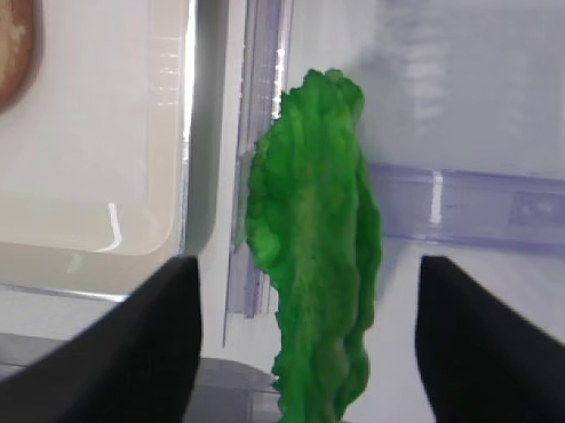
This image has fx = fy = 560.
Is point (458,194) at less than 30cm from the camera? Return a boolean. True
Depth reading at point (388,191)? 24.5cm.
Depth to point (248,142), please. 24.4cm.
